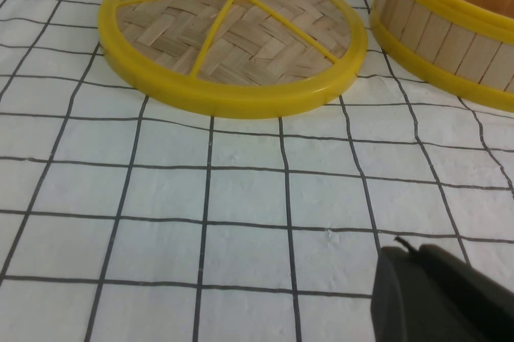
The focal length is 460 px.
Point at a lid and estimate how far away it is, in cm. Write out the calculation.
Location: (234, 46)
Endpoints: (102, 46), (367, 46)
Span in pixels = 367 − 102 = 265 px
True span ≈ 20.5 cm
Depth = focal length × true span / span in pixels = 460 × 20.5 / 265 = 35.6 cm
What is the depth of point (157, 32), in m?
0.345
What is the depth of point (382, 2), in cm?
40.1
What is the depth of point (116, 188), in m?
0.262
